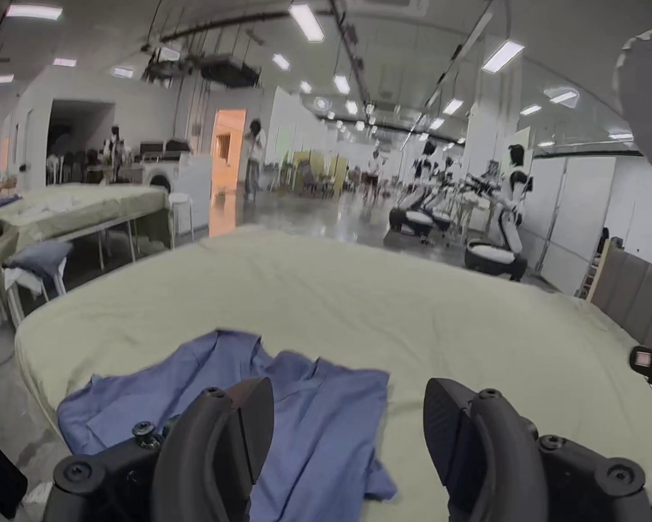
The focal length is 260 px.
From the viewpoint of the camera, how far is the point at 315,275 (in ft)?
2.585

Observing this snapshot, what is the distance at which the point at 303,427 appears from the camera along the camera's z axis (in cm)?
27.9

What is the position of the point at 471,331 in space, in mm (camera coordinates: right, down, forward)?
(372, 180, 574)

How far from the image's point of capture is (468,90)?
5.546m

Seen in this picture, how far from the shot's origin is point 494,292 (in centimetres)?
86.4

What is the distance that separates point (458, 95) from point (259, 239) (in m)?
7.895

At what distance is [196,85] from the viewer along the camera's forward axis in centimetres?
577.9

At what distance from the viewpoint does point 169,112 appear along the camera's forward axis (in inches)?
229.58

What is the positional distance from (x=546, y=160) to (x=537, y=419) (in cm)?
434.3

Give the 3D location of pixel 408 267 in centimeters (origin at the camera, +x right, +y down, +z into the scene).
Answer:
(33.2, 2.7, 100.0)

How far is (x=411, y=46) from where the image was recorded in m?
5.298

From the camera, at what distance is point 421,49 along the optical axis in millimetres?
5278

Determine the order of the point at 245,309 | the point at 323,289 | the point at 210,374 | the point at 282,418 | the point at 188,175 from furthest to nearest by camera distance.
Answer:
the point at 188,175 → the point at 323,289 → the point at 245,309 → the point at 210,374 → the point at 282,418

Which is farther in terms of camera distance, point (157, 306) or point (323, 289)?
point (323, 289)

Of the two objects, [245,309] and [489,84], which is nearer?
[245,309]

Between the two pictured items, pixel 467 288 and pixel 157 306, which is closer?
pixel 157 306

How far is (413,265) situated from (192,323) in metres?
0.848

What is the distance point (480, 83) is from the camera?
15.053ft

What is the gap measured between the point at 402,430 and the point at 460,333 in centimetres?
35.0

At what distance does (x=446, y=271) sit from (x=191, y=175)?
2.494m

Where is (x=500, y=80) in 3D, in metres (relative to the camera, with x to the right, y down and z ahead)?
(4.168, -4.537, 4.326)

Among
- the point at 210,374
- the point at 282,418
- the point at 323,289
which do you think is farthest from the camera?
the point at 323,289

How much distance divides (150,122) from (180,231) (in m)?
5.664
